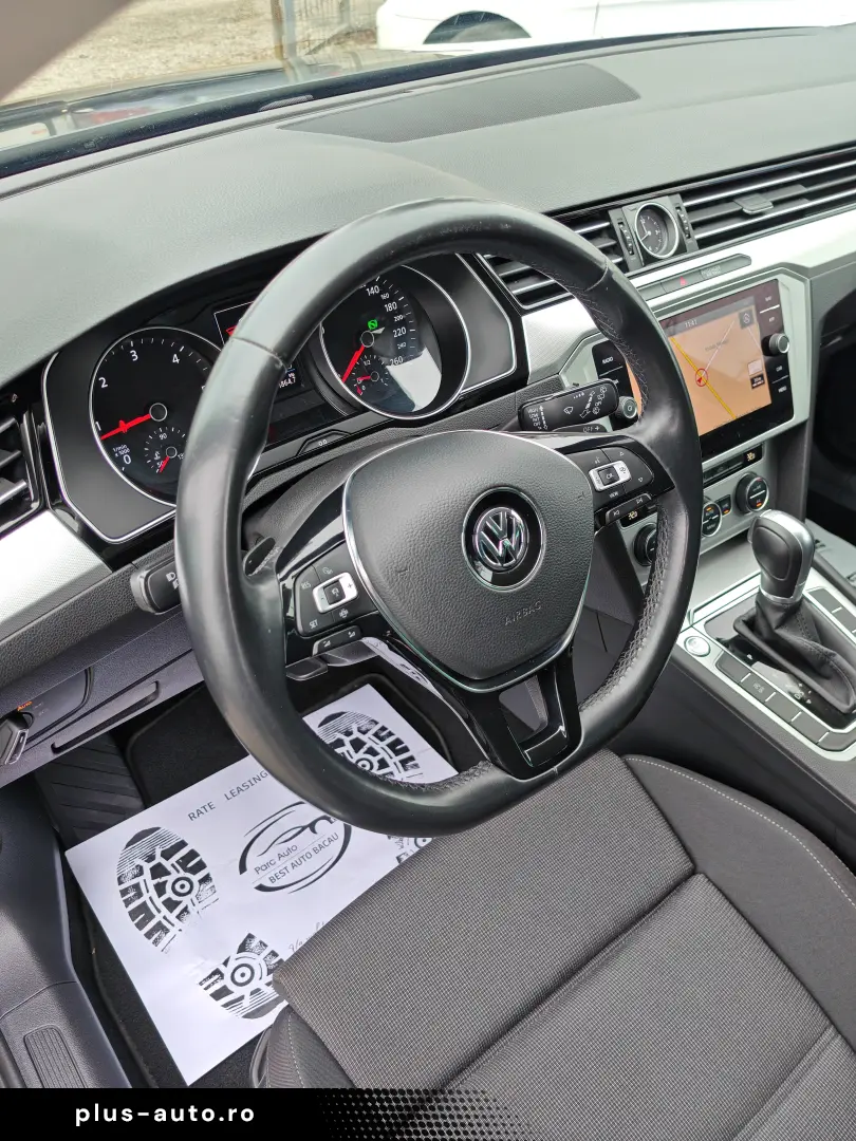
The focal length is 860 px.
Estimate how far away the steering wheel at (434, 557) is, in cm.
53.3
